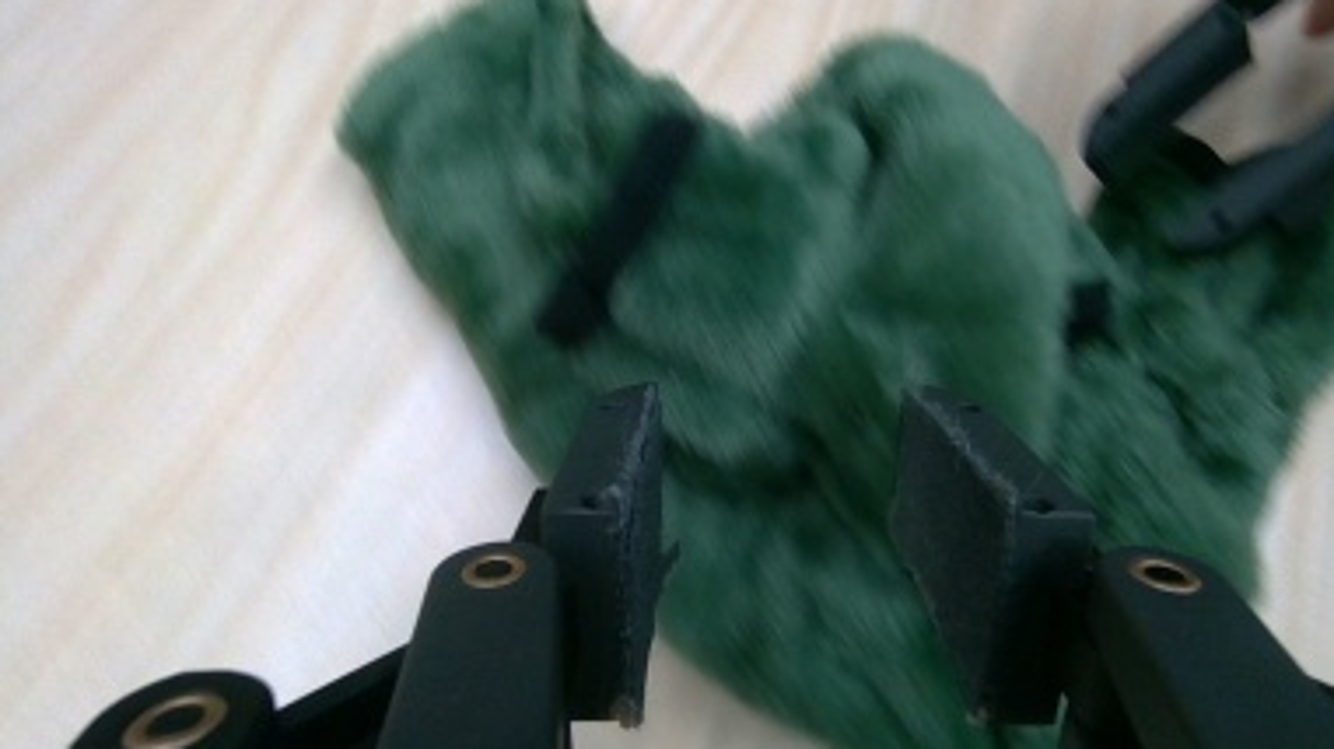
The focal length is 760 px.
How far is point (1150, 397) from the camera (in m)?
0.17
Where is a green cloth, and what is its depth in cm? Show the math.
Position in the image: (866, 257)
Edge pixels: (687, 657), (917, 44)
Size in the image = sqrt((917 - 687)^2 + (657 - 44)^2) = 655 px
Physical size: about 13.1 cm
Depth = focal length * physical size / size in the image = 760 * 13.1 / 655 = 15.2 cm
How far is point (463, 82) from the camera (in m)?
0.19
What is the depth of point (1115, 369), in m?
0.17
